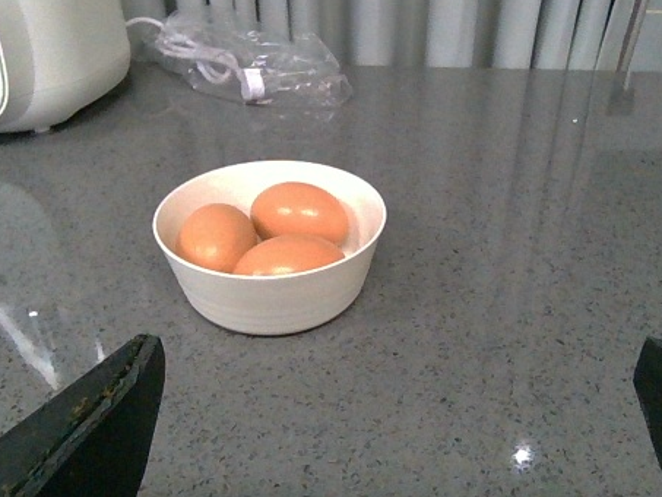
Query: The spot at (255, 65) or the spot at (615, 353), which one's closer?
Result: The spot at (615, 353)
Query: The spot at (620, 461) vs the spot at (582, 136), which is nearer the lens?
Result: The spot at (620, 461)
Query: Which of the spot at (174, 325) or the spot at (466, 259) is the shorter distance from the camera?
Result: The spot at (174, 325)
